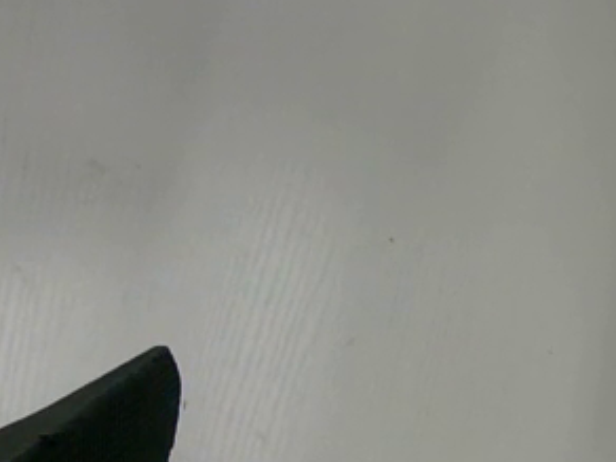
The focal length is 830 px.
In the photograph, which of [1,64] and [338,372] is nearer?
[1,64]

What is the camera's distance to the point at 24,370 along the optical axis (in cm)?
33.4

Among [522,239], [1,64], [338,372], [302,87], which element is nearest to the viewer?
[1,64]

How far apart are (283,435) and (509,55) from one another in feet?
0.70

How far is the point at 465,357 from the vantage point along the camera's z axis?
42.0cm

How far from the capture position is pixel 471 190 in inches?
16.03

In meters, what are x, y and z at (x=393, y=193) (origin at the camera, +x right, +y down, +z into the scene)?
(0.041, -0.018, 0.389)

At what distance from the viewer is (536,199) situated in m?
0.42

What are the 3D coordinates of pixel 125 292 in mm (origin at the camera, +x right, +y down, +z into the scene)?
(-71, 25, 346)

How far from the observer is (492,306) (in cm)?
42.2

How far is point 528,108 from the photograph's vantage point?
41.4 centimetres

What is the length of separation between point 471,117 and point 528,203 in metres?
0.06

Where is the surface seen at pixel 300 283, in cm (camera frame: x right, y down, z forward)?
(-0.2, 2.4, 37.6)

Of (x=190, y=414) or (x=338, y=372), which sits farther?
(x=338, y=372)

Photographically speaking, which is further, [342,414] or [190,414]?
[342,414]

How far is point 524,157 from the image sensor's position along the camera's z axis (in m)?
0.42

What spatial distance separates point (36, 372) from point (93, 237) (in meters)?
0.06

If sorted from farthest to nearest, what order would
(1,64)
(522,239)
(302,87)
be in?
(522,239) → (302,87) → (1,64)

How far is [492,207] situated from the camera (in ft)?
1.36

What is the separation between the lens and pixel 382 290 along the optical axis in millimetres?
394

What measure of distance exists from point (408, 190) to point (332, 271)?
2.08 inches

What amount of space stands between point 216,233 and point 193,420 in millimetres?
81

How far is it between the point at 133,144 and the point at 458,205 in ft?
0.51
